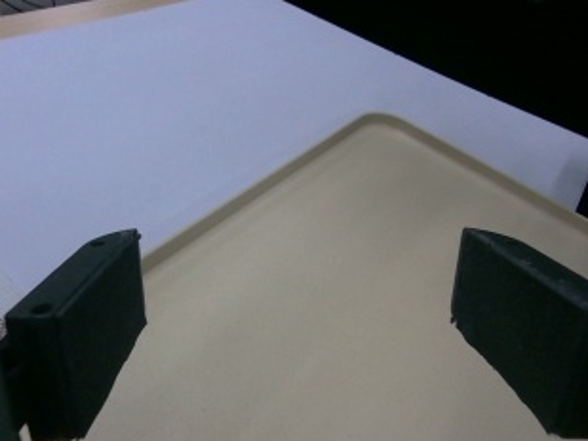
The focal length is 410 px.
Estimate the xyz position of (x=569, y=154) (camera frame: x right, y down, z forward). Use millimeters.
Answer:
(286, -68, 448)

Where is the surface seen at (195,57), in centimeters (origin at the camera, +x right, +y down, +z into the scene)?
(-10.7, -17.6, 43.8)

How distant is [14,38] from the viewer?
0.392 meters

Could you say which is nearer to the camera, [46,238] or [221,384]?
[221,384]

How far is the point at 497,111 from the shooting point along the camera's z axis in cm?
49.0

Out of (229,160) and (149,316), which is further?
(229,160)

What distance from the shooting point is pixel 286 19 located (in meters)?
0.568

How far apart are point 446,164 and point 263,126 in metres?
0.171

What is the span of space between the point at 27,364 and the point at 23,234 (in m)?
0.220

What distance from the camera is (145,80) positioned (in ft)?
1.274

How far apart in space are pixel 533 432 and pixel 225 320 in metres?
0.174

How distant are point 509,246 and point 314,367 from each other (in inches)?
6.24

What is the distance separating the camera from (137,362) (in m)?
0.200

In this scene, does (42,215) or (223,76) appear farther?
(223,76)

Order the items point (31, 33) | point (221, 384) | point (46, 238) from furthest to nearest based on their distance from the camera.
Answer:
1. point (31, 33)
2. point (46, 238)
3. point (221, 384)

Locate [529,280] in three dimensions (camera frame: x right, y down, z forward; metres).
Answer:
(0.041, 0.011, 0.075)

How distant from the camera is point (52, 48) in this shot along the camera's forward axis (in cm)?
39.5

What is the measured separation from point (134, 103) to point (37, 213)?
0.483 ft

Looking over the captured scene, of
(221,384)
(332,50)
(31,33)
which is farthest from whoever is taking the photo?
(332,50)

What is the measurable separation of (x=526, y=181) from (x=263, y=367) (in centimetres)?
31.5

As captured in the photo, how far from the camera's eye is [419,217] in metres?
0.327

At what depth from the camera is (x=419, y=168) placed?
374 millimetres

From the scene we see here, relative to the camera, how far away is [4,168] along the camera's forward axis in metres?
0.273
